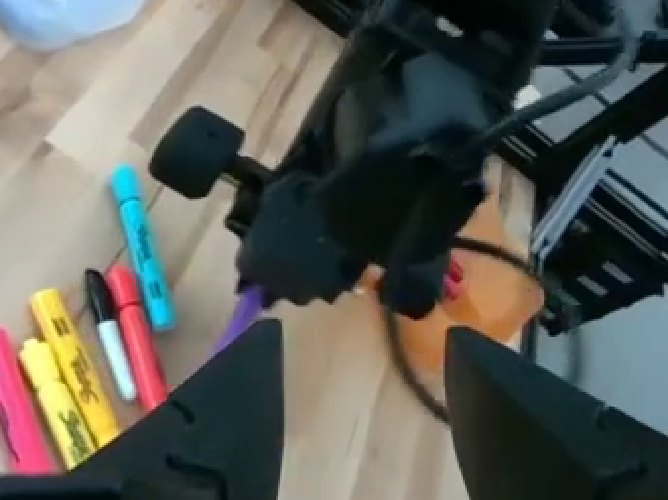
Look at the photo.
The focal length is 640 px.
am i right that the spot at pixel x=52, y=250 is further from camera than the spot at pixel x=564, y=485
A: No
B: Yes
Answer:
B: Yes
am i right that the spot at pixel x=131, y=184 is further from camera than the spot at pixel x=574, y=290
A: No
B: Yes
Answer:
A: No
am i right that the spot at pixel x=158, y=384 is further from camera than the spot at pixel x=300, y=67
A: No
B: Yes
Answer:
A: No
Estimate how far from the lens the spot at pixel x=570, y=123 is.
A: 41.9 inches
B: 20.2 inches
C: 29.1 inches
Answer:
C: 29.1 inches
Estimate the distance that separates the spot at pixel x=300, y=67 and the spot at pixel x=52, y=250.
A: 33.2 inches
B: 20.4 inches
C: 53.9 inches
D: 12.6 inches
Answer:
D: 12.6 inches
